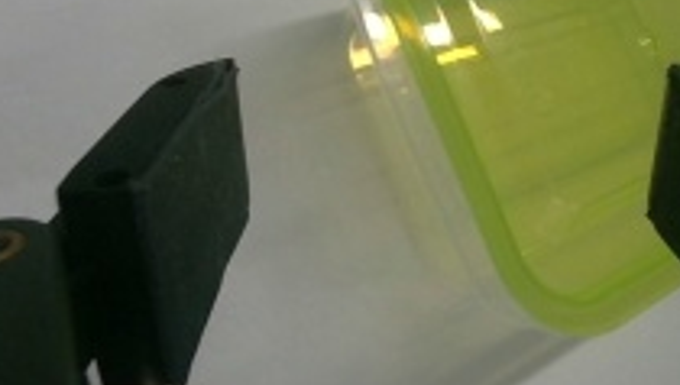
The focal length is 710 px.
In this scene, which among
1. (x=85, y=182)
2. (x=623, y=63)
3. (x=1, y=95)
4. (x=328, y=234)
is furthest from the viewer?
(x=623, y=63)

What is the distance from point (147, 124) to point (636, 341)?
0.573ft

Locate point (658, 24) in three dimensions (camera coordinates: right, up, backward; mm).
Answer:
(109, 57, -227)

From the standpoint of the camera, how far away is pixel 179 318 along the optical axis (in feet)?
0.279

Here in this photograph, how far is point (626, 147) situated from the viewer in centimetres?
22.0

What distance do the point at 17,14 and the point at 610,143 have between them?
0.560 feet

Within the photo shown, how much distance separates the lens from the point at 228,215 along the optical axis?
104mm

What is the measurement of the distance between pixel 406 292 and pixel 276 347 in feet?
0.121

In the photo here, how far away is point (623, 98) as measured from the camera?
22.3 centimetres

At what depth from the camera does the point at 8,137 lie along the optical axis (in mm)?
157

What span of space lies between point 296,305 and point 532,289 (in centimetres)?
5.8

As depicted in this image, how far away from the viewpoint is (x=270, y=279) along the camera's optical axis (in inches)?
6.76

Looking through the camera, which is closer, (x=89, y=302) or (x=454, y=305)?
(x=89, y=302)

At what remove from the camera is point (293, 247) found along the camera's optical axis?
176mm

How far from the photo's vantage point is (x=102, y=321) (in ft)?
0.266

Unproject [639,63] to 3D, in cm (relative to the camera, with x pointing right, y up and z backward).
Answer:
(10.1, 4.4, -22.7)

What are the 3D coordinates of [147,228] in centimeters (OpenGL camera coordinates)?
(-2.0, -0.4, -7.7)

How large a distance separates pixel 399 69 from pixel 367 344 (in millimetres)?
70

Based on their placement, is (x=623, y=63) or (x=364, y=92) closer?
(x=364, y=92)

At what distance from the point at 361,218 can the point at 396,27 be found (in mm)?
57

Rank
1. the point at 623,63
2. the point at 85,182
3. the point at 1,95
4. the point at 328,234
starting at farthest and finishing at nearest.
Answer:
the point at 623,63 → the point at 328,234 → the point at 1,95 → the point at 85,182

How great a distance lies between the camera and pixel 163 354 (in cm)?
8.2

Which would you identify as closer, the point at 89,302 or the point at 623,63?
the point at 89,302
